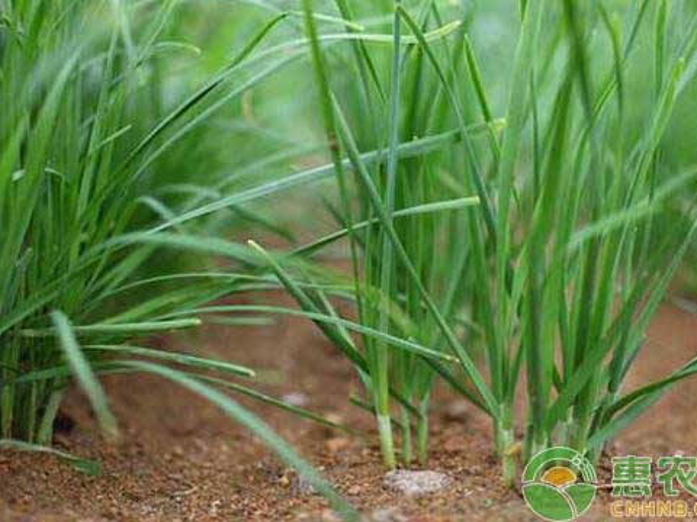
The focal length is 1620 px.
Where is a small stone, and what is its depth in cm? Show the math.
Pixel: (416, 482)
Opposite edges: (384, 480), (447, 482)
Size in the image = √((447 - 384)² + (482 - 480)²) = 63 px
Actual size ≈ 2.5 cm
Distance from the camera = focal length × actual size / size in the image = 1620 × 2.5 / 63 = 64.3 cm
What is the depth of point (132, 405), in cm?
79.1
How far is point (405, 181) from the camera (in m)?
0.644
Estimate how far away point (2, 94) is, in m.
0.593
